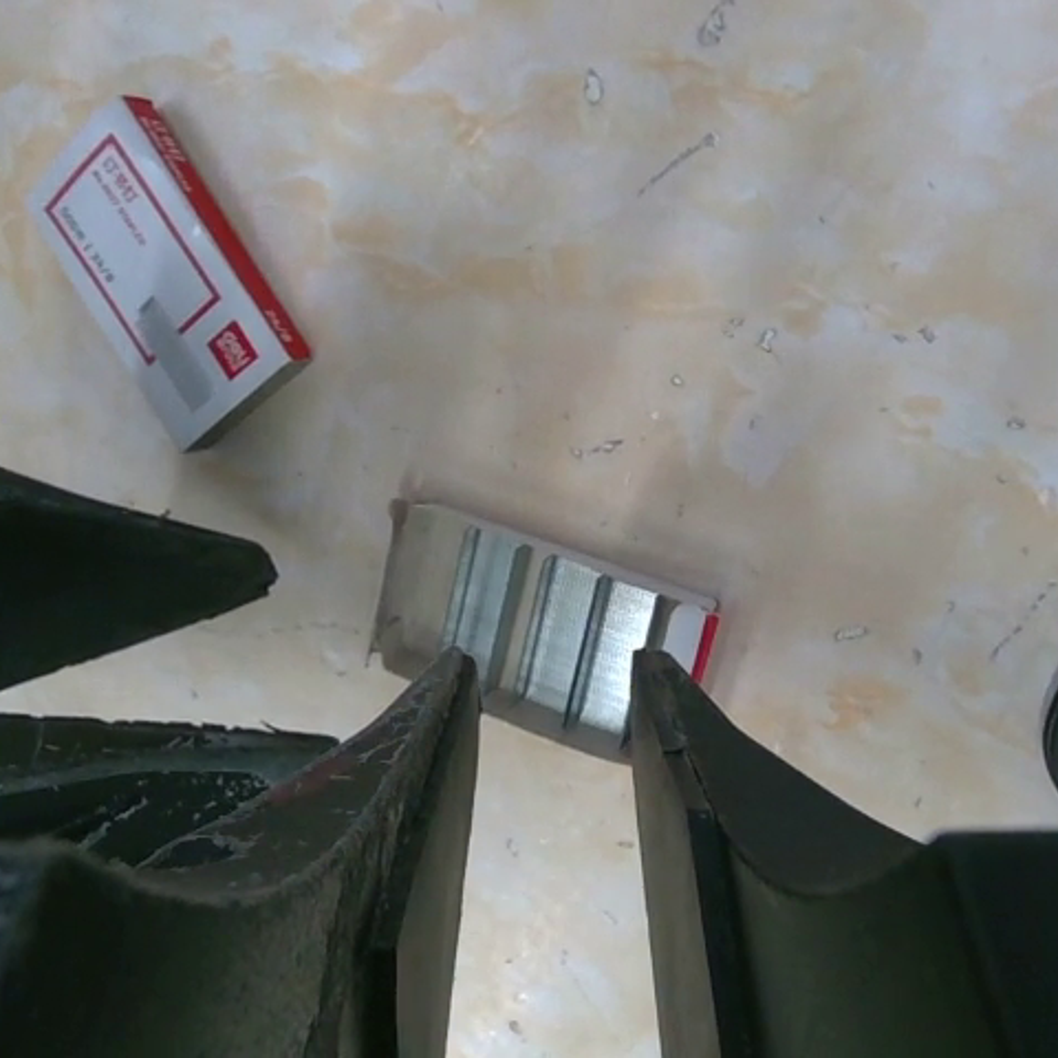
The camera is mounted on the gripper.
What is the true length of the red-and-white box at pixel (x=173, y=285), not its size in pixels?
It's 7.0 centimetres long.
